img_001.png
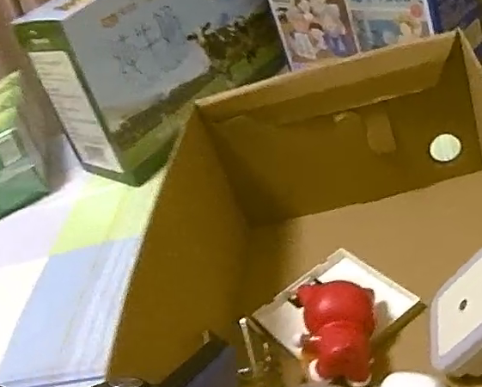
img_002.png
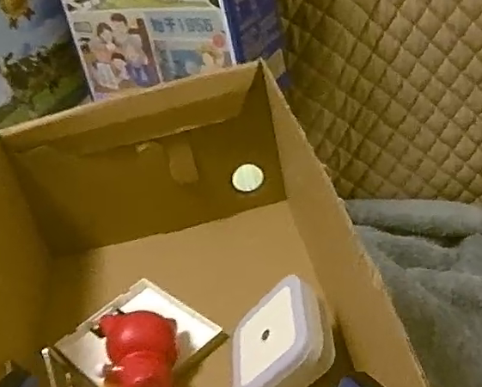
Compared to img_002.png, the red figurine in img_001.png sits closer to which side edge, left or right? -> right
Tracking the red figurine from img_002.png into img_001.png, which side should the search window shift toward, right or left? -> right
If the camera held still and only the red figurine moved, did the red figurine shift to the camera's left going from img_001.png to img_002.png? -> yes
